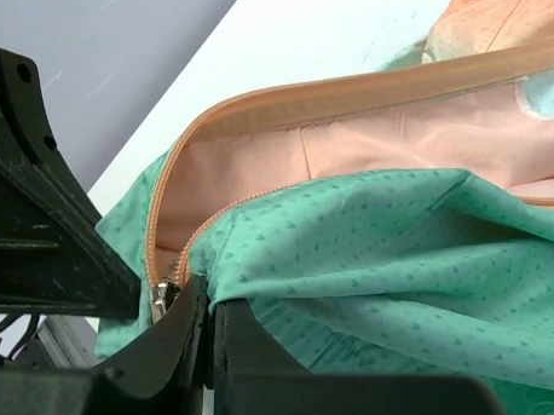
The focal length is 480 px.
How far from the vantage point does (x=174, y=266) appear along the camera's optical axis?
158 mm

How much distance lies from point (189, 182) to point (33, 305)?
0.237 feet

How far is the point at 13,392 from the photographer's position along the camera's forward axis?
3.1cm

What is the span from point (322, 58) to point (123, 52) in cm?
36.5

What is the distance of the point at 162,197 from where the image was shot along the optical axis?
0.554 feet

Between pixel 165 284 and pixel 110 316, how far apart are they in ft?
0.087

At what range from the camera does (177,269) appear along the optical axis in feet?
0.511

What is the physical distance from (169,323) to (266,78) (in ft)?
1.724

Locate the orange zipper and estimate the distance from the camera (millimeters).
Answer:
(369, 90), 238 millimeters

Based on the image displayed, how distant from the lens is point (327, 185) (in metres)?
0.148

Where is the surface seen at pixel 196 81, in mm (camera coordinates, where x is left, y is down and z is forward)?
(122, -188, 714)

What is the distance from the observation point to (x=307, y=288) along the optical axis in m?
0.129

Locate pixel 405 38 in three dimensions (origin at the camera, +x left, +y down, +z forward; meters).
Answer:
(-0.122, -0.161, 0.473)

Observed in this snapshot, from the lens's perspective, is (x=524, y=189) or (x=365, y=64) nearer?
(x=524, y=189)

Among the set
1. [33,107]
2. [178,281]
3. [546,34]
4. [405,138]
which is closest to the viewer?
[178,281]

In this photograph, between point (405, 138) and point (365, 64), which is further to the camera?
point (365, 64)

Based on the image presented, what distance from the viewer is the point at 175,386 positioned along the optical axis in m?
0.067

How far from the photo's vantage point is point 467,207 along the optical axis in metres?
0.184
